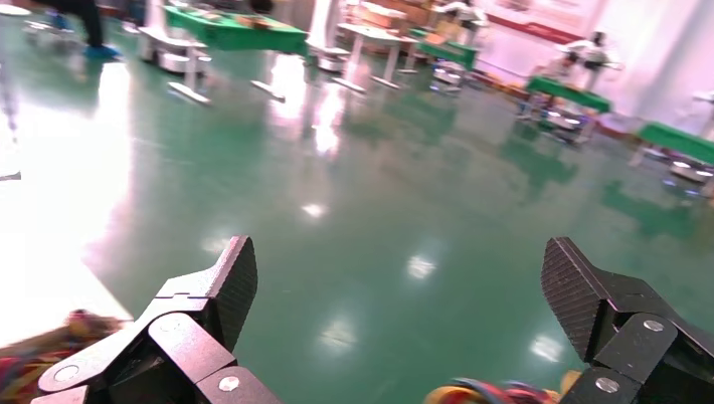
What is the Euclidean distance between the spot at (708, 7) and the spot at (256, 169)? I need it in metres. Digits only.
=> 5.63
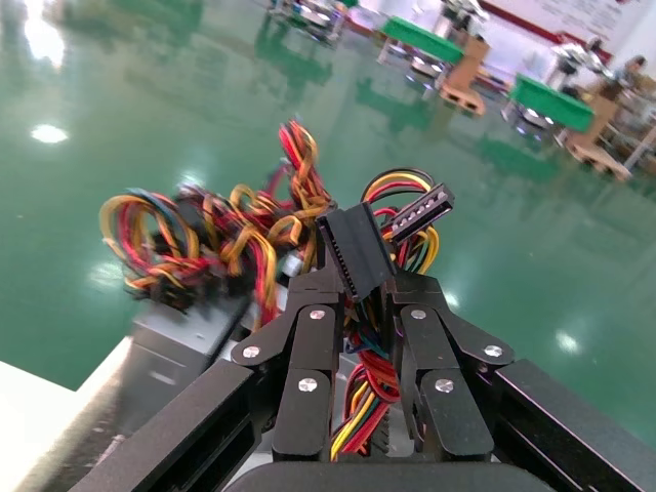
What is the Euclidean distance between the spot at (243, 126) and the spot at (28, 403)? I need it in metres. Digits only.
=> 2.56
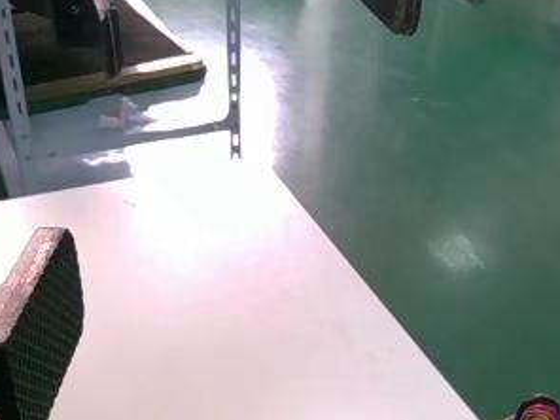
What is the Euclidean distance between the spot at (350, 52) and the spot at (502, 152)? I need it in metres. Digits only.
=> 0.84
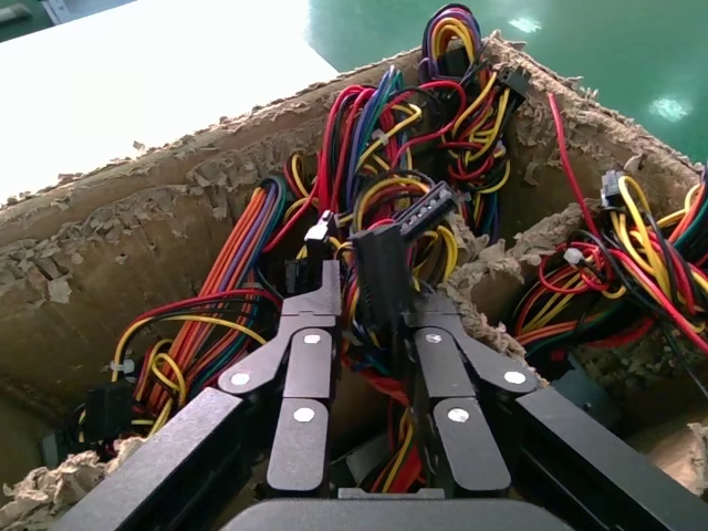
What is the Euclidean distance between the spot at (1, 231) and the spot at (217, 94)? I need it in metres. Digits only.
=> 0.52
